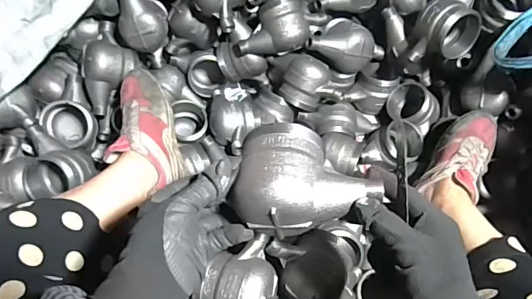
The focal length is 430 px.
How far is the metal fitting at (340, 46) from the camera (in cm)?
78.8
